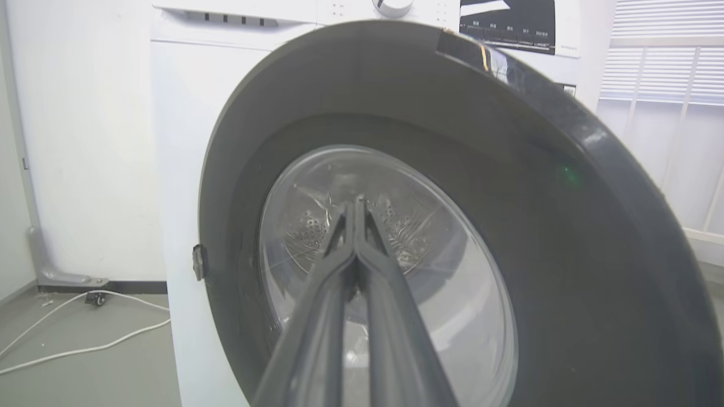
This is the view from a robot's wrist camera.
Quick check: how far is point (241, 38) from point (138, 141) (cm)? Digits only.

77.0

Quick check: how far is point (273, 22) from point (83, 61) (cm)? Digits only.

83.9

Quick check: how far is point (57, 139) from point (149, 297) (cm)? Digits only.

58.2

